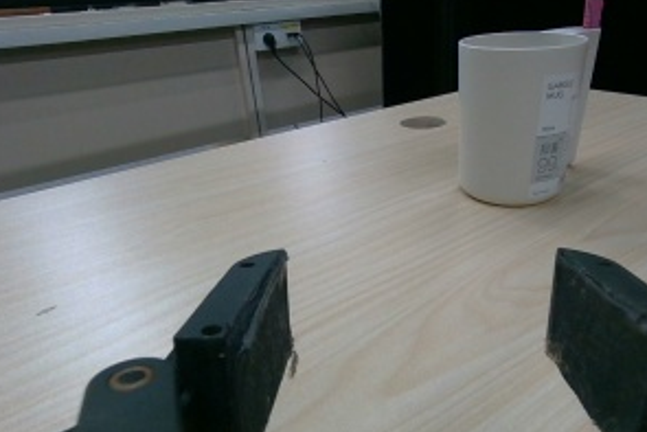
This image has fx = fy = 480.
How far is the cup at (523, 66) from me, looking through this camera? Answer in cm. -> 26.0 cm.
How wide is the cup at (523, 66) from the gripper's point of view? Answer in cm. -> 6.9 cm.
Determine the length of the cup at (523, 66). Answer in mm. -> 115 mm.
